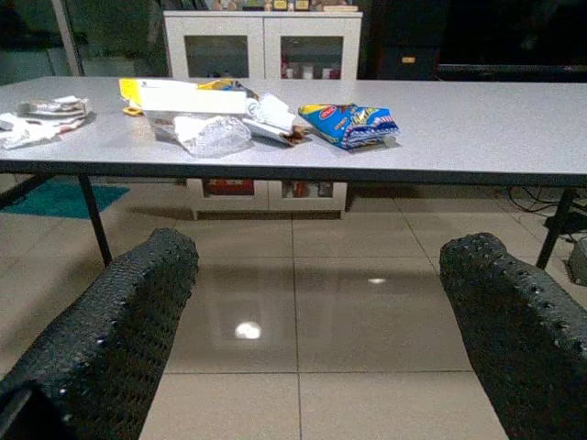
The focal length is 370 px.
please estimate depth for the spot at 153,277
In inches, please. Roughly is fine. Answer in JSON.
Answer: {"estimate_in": 3}
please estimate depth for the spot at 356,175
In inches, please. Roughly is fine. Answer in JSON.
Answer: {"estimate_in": 19}
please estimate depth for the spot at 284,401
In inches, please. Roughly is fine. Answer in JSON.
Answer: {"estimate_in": 38}
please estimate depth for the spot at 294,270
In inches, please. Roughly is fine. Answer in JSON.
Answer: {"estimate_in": 56}
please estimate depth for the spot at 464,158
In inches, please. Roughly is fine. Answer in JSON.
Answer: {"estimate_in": 20}
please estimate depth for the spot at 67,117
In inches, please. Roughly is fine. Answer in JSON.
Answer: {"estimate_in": 25}
